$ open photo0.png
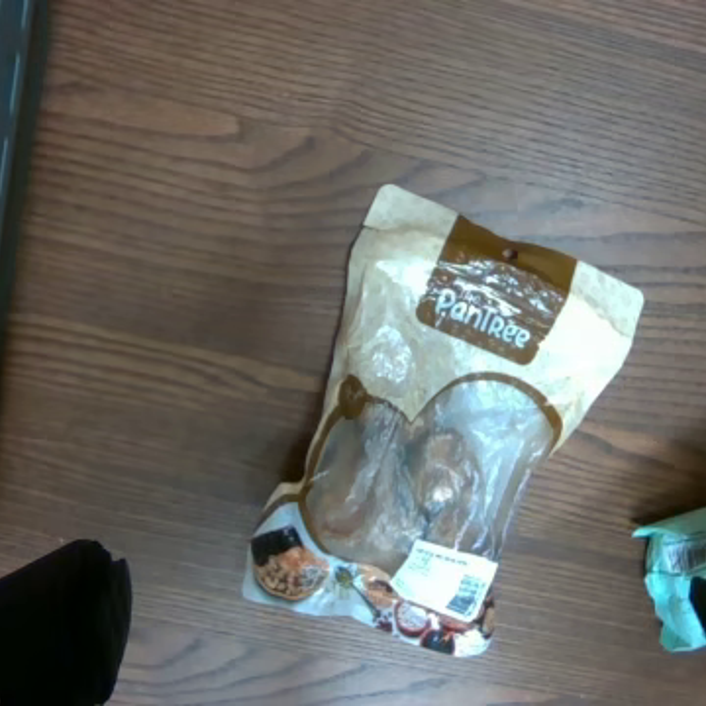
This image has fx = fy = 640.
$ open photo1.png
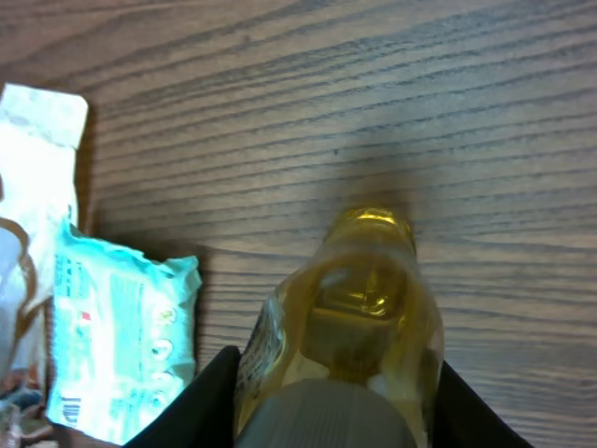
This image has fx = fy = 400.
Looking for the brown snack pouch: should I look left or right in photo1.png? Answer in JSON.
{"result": "left"}
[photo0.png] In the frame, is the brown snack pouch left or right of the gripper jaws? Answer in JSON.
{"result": "right"}
